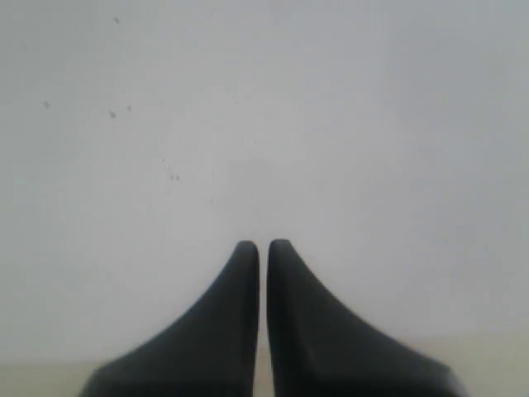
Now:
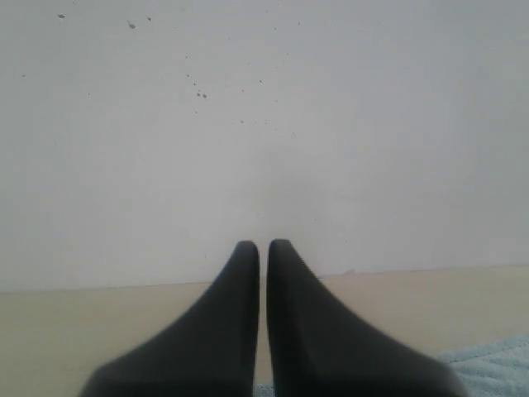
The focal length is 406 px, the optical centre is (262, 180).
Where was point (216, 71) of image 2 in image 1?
[188, 158]
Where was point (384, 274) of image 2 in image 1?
hidden
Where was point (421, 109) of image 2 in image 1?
[371, 194]
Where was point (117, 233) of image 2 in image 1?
[85, 305]
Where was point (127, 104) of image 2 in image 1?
[103, 186]
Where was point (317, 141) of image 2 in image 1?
[278, 220]
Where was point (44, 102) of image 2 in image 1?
[24, 184]
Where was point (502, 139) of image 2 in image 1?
[441, 221]
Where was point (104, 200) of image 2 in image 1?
[74, 274]
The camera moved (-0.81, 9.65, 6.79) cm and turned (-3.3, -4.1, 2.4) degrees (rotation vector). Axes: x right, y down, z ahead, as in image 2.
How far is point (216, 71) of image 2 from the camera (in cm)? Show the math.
Same point in image 1: (188, 158)
Lens distortion: small
With the camera's turn undone = (188, 158) rotated by (3.3, 4.1, -2.4) degrees = (216, 137)
Disparity in y = 137 − 71 = 66 px
Pixels from centre = 137 − 180 = -43 px
Depth = (focal length × move down − pixels from centre × move ahead) ÷ disparity = (406 × 9.65 − (-43) × 6.79) ÷ 66 = (3917.9 − (-291.97)) ÷ 66 = 4209.87 ÷ 66 = 63.8 cm
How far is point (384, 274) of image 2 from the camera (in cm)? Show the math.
Same point in image 1: hidden, so can't triangulate
Depth ≈ 77.5 cm
